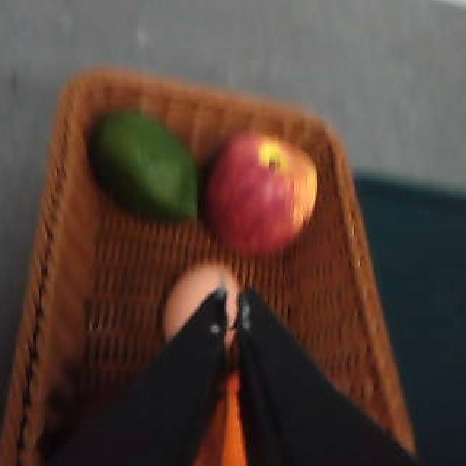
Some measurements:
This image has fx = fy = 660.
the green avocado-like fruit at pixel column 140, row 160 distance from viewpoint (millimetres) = 403
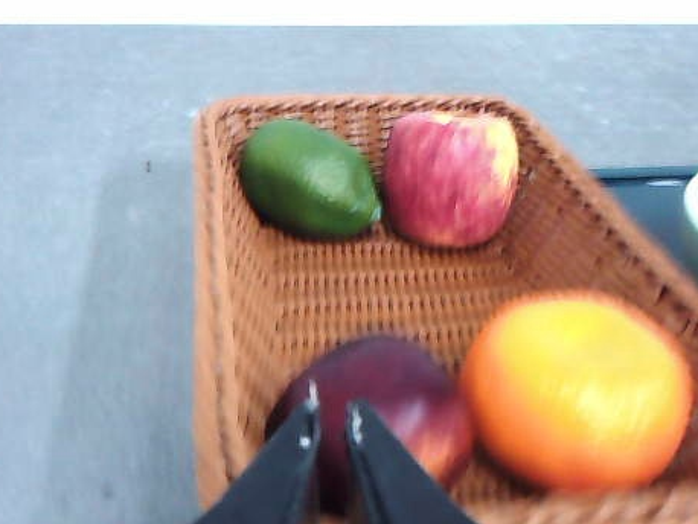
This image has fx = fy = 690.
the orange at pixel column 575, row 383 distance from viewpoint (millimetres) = 226
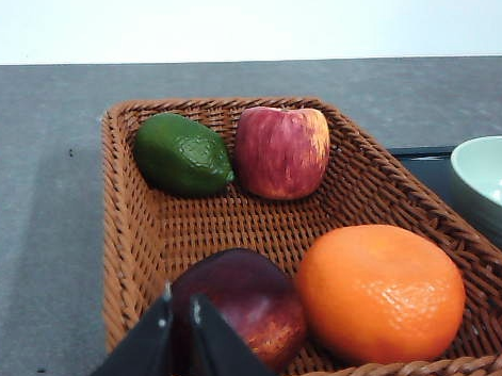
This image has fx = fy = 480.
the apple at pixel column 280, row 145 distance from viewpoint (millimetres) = 338
